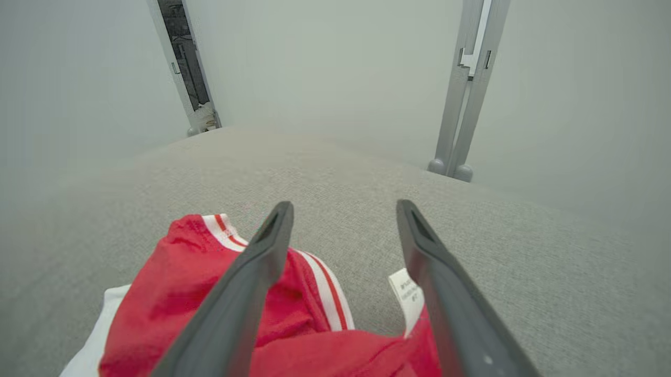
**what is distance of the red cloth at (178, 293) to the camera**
15.2 cm

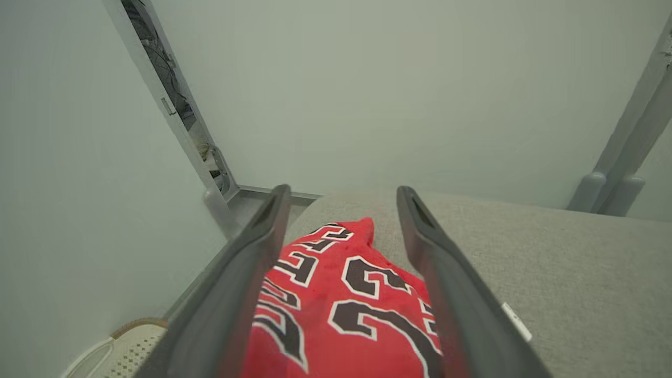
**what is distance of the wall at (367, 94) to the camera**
54.5 cm

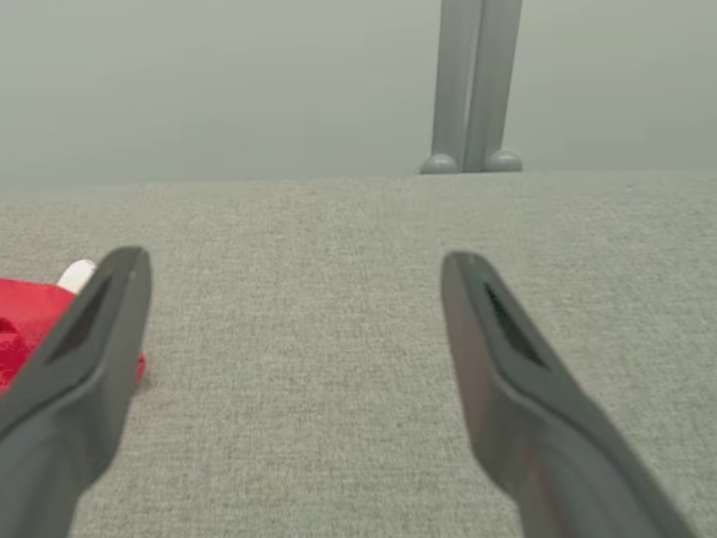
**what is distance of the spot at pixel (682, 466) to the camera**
24.3 cm

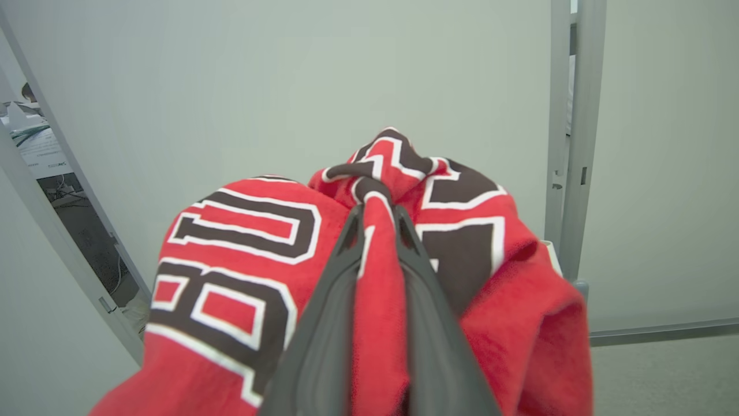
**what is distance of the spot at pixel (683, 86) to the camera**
42.9 cm

